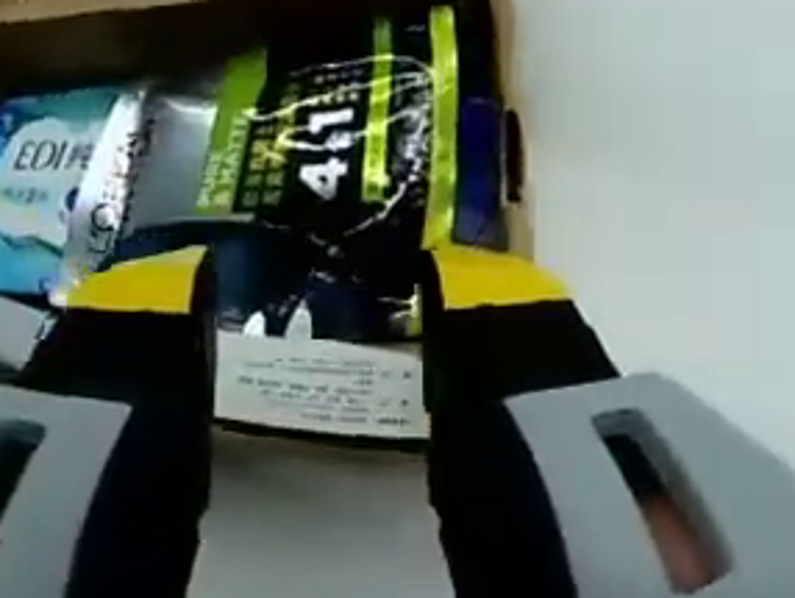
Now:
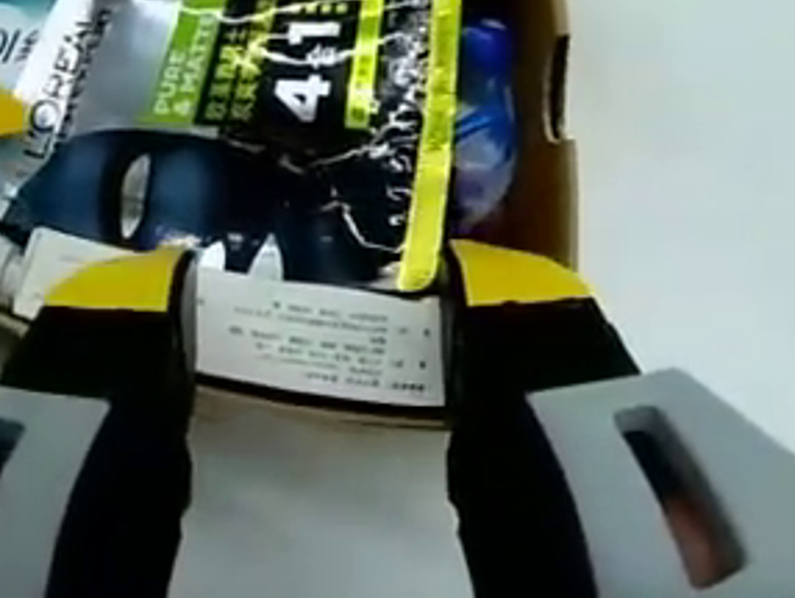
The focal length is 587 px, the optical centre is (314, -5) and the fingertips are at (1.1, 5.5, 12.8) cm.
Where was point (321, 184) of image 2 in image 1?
[342, 254]
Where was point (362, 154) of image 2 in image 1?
[377, 223]
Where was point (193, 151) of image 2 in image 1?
[233, 236]
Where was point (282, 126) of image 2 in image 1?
[307, 206]
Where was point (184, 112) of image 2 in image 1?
[224, 202]
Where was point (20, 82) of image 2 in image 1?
[82, 189]
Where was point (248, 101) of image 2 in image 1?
[278, 187]
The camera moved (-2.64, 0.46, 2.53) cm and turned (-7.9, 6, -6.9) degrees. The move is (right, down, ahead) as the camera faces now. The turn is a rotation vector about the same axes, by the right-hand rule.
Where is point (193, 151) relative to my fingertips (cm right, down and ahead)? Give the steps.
Same point in image 1: (233, 236)
Lens distortion: too large to triangulate
Estimated depth ≈ 16.3 cm
Right of the camera ≈ -3.5 cm
Down from the camera ≈ 4.5 cm
Offset = (right, down, depth) - fingertips = (-3.5, 4.5, 16.3) - (1.1, 5.5, 12.8) = (-4.6, -1.0, 3.5) cm
If I closed now, would that point be between the fingertips? no
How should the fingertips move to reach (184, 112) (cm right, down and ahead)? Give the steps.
Same point in image 1: (224, 202)
Lens distortion: too large to triangulate
Estimated depth ≈ 17.3 cm
Right of the camera ≈ -3.9 cm
Down from the camera ≈ 3.6 cm
Offset = (right, down, depth) - fingertips = (-3.9, 3.6, 17.3) - (1.1, 5.5, 12.8) = (-5.0, -1.9, 4.5) cm
If I closed now, would that point be between the fingertips? no
